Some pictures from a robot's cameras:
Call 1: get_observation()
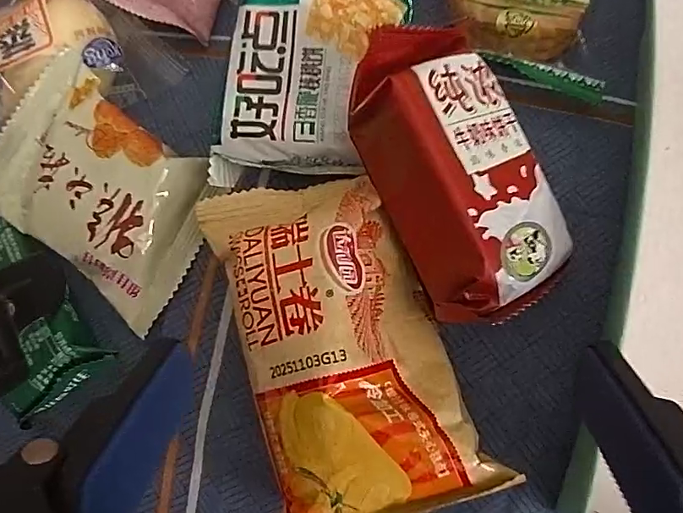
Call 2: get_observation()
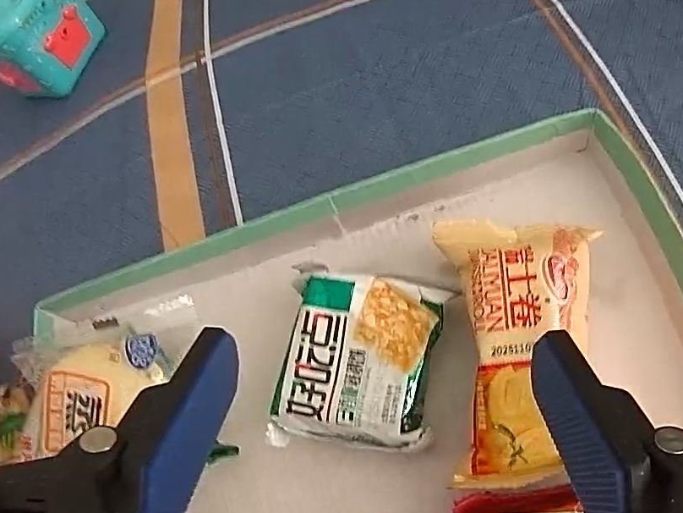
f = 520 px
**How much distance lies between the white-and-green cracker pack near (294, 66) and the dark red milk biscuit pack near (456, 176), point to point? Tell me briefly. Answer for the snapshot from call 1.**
Estimated: 0.063 m.

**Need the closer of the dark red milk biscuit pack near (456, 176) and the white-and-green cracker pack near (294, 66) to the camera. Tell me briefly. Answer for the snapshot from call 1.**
Should be the dark red milk biscuit pack.

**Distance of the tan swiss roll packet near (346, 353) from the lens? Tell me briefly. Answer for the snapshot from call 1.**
I'd say 0.117 m.

